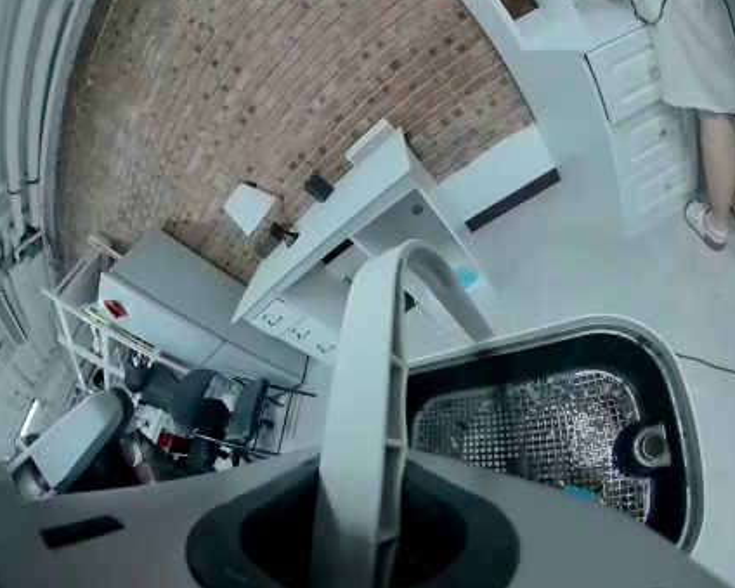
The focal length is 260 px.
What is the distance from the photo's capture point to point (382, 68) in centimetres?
100.6

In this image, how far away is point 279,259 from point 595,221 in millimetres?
1529

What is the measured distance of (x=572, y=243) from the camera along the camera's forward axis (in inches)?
39.73

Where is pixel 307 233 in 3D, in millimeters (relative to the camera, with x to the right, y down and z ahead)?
(-272, -280, 1185)

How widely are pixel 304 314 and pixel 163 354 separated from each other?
48.01 inches

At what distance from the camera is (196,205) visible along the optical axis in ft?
4.860

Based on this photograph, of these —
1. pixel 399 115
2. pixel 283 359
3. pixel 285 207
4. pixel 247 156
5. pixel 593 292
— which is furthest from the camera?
pixel 283 359

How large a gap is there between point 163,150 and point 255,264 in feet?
3.137

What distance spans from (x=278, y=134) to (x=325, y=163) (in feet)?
0.947

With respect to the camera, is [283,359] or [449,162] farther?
[283,359]

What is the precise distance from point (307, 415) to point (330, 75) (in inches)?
74.77

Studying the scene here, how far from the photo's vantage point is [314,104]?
3.686ft

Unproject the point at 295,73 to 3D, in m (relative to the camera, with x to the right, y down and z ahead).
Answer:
(-0.325, -1.032, 1.019)

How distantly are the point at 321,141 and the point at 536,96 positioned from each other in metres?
1.022

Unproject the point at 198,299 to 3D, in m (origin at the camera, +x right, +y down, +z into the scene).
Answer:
(-1.083, 0.022, 1.521)

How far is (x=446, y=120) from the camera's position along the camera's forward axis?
1.160 meters

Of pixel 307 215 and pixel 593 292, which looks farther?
pixel 307 215

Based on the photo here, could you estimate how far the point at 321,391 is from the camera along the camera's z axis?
5.404ft

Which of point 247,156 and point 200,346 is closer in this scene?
point 247,156

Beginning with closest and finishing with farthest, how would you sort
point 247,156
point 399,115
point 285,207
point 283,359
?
point 399,115
point 247,156
point 285,207
point 283,359

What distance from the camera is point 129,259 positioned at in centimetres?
126.4

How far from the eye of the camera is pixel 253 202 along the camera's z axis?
3.590ft

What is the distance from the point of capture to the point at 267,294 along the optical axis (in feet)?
4.002
